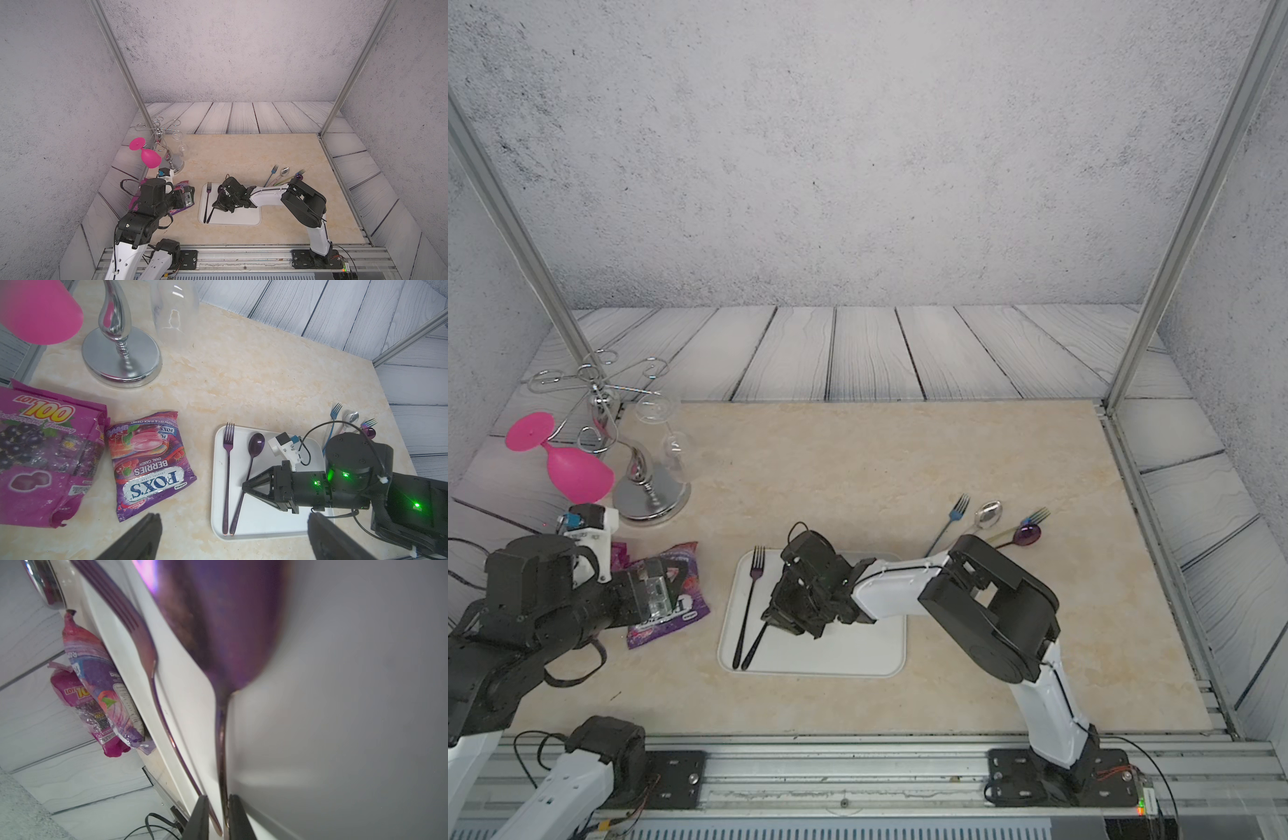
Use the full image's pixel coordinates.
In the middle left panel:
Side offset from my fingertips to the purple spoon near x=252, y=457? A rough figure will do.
Maybe 5 centimeters right.
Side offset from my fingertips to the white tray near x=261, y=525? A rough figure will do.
Maybe 7 centimeters right.
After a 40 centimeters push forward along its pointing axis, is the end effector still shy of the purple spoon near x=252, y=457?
No
